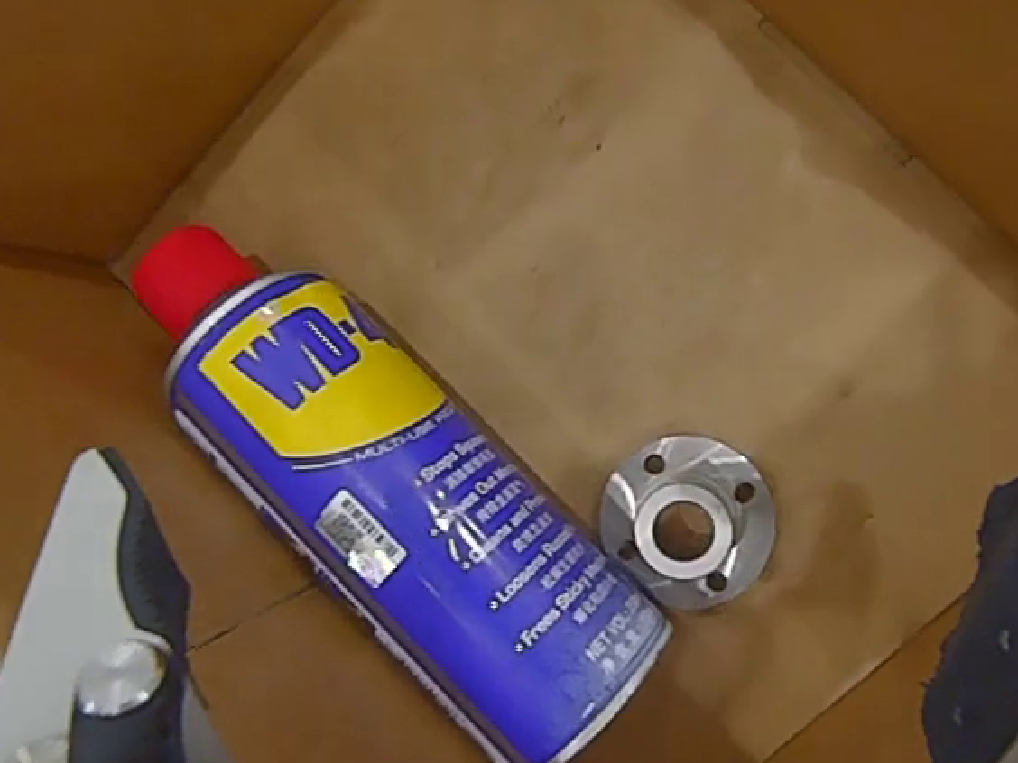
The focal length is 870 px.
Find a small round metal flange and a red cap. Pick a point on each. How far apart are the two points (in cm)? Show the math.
Small round metal flange: at (688, 533), depth: about 27.2 cm
Red cap: at (194, 278), depth: about 25.9 cm
Offset in the image plane: about 16.8 cm
Depth offset = 27.2 - 25.9 = 1.3 cm
Distance = sqrt(offset in the image plane^2 + depth offset^2) = sqrt(16.8^2 + 1.3^2) = 16.9 cm
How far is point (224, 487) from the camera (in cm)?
25.9
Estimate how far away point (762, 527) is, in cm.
26.9
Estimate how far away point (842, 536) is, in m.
0.274
